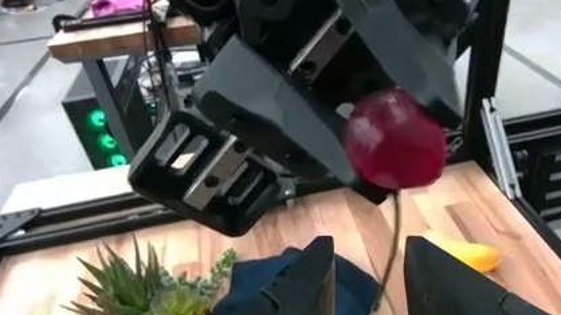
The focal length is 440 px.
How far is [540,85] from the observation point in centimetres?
261.1

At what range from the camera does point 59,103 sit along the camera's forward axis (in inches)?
134.38

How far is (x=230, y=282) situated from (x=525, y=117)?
0.584 metres

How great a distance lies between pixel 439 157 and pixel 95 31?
5.772ft

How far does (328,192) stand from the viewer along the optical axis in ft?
2.238

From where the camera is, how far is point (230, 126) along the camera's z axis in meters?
0.158

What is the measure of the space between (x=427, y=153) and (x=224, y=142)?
11.0 centimetres

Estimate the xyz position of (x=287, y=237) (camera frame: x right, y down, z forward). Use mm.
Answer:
(12, 114, 610)

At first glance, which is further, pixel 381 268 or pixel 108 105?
pixel 108 105

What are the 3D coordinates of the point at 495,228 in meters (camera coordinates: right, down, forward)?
(0.294, 0.097, 0.558)

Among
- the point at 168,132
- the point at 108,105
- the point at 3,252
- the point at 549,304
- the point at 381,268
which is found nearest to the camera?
the point at 168,132

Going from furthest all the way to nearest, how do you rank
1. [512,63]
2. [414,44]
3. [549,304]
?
[512,63], [549,304], [414,44]

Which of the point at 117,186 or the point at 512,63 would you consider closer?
the point at 117,186

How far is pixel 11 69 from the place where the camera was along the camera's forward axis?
419.4 cm

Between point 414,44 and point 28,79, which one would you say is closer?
point 414,44

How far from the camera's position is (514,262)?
50.5 centimetres

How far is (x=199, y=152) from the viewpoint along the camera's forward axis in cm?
18.4

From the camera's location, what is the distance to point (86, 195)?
757 millimetres

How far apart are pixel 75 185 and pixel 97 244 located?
0.169m

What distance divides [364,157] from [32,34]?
5700 mm

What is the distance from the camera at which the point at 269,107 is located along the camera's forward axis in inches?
5.47

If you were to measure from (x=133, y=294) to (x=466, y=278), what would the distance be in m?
0.428

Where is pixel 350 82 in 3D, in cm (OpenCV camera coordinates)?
(2.9, -3.1, 17.8)
